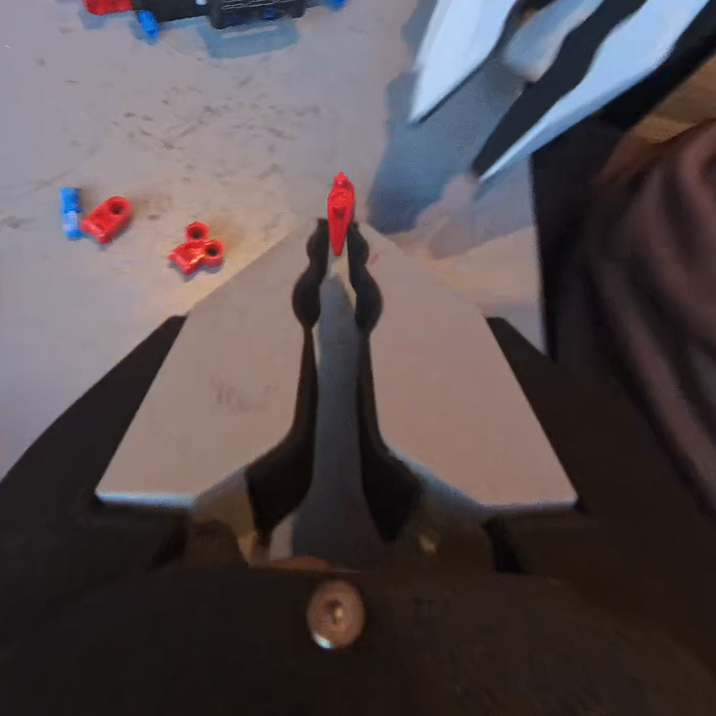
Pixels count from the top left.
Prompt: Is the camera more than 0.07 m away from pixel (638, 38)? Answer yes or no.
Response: yes

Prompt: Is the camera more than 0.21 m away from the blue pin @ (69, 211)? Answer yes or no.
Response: no

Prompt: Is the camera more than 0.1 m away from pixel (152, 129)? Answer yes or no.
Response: yes

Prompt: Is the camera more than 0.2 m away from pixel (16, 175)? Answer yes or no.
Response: no

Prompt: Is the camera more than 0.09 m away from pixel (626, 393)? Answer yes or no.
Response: yes

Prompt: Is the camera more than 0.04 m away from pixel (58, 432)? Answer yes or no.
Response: yes

